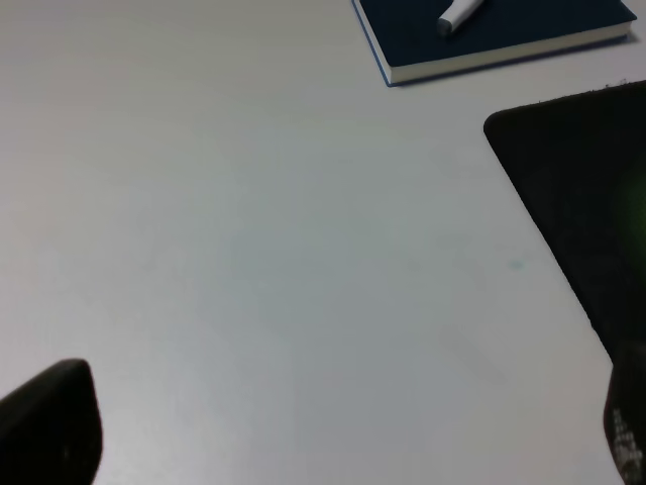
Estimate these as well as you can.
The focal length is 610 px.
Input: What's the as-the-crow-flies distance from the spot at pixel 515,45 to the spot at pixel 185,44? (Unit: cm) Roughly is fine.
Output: 28
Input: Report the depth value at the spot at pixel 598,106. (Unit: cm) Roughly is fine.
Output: 48
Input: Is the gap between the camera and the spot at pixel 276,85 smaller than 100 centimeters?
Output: Yes.
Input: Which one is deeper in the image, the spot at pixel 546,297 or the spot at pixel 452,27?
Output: spot at pixel 452,27
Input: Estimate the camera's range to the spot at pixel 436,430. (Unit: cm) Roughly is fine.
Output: 35
